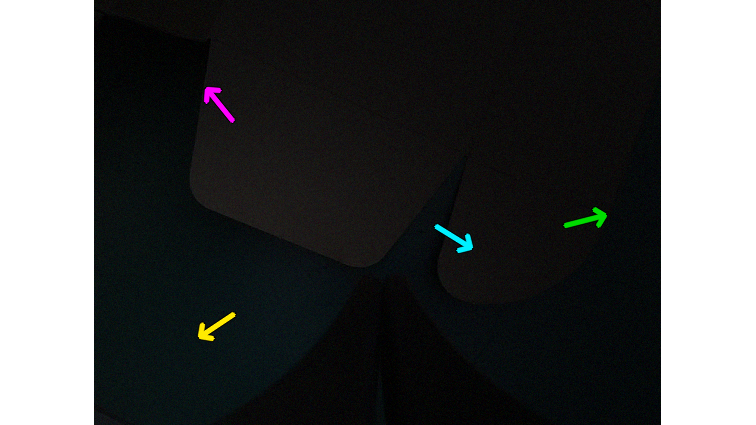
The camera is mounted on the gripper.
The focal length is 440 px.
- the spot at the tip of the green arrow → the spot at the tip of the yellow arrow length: 0.274 metres
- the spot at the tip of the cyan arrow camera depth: 0.284 metres
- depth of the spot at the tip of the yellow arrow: 0.283 metres
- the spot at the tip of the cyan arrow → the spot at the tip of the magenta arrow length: 0.198 metres
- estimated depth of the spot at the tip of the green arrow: 0.290 metres
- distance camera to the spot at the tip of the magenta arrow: 0.285 metres
